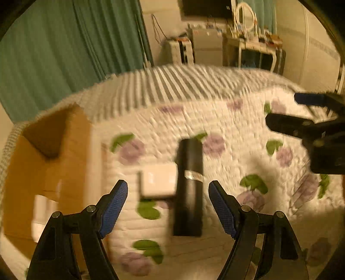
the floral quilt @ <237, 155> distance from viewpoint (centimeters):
20.2
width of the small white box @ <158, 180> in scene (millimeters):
51
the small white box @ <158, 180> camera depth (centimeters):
17.9
